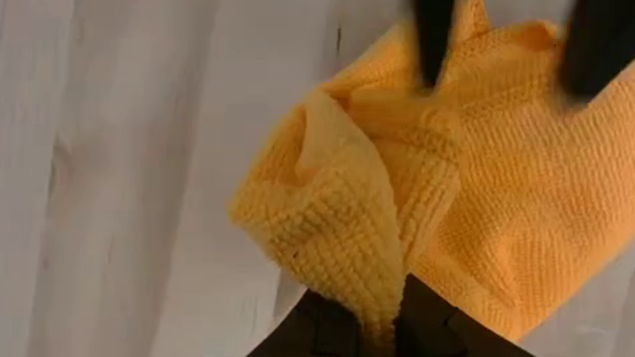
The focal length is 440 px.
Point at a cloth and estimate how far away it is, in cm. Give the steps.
Position in the image: (479, 186)
Opposite edges: (369, 50), (575, 290)
Apparent size = sqrt((575 - 369)^2 + (290 - 50)^2) = 316 px
True size ≈ 10.4 cm
Depth = focal length * true size / apparent size = 440 * 10.4 / 316 = 14.5 cm
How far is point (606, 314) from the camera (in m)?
0.176
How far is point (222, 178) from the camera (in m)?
0.166
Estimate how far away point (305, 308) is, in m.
0.075
